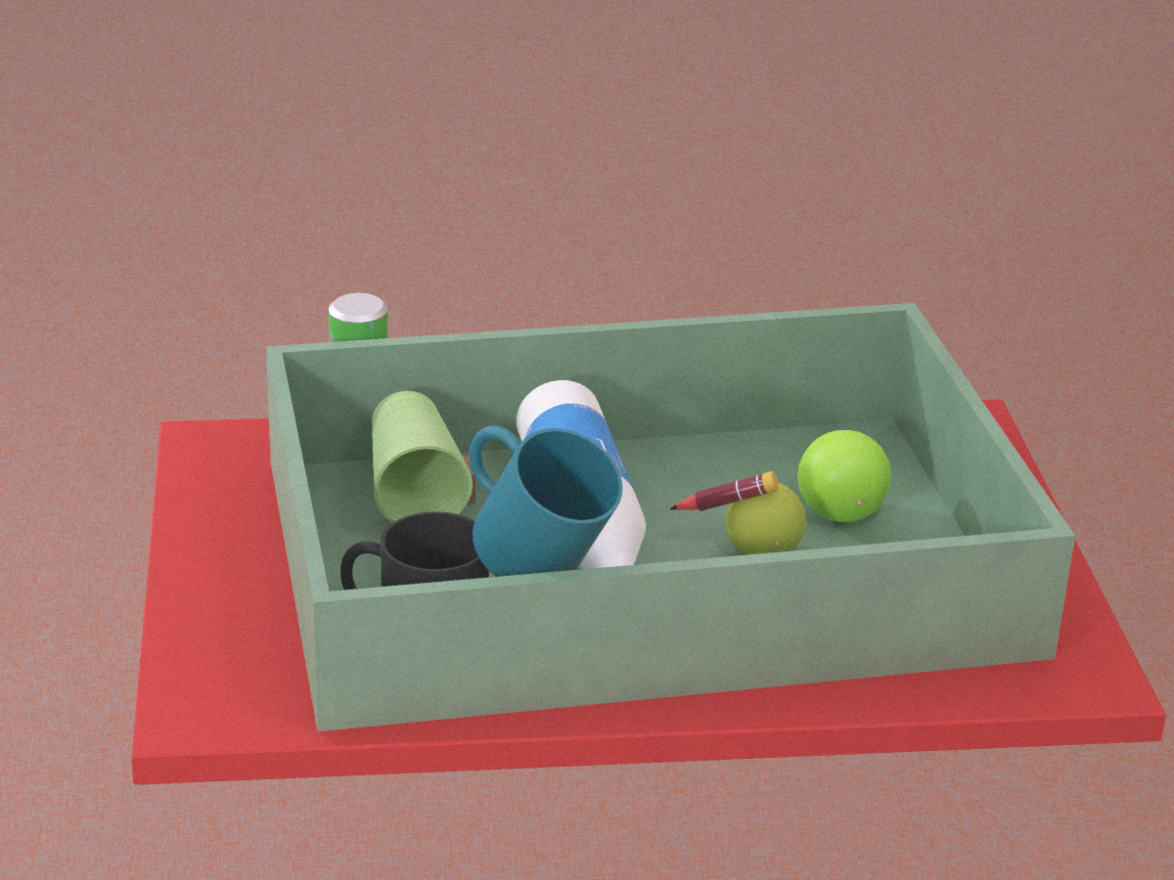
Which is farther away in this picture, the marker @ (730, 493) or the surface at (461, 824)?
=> I think the surface at (461, 824).
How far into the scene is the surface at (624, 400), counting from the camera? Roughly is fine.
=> Depth: 7 ft.
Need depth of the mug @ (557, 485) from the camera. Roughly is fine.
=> Estimated at 6 ft.
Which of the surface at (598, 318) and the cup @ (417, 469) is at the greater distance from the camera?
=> I think the surface at (598, 318).
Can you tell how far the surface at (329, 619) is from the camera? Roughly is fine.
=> Depth: 6 ft.
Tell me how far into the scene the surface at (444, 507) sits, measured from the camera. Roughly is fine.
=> Maybe 7 ft.
